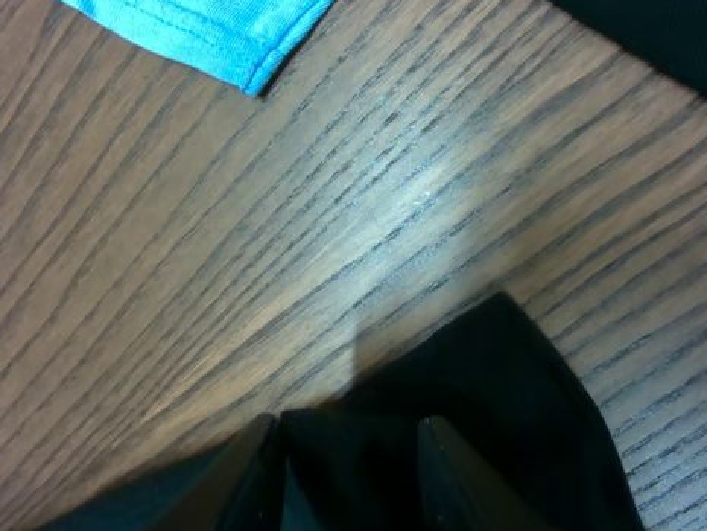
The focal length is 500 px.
- pixel (79, 82) compared to pixel (681, 137), nearer: pixel (681, 137)
- pixel (32, 76) compared to pixel (280, 54), nearer: pixel (280, 54)
- pixel (437, 489) compared to pixel (631, 76), nearer: pixel (437, 489)
- distance from camera to pixel (548, 79): 118 millimetres
